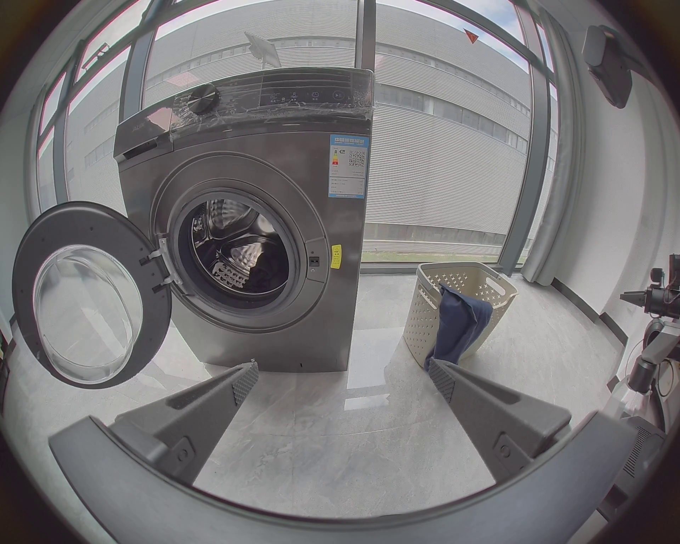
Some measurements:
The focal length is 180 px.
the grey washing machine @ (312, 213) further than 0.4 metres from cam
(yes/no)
no
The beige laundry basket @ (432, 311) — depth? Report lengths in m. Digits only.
0.554
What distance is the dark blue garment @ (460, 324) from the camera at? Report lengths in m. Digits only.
0.432
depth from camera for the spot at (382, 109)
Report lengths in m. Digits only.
0.813
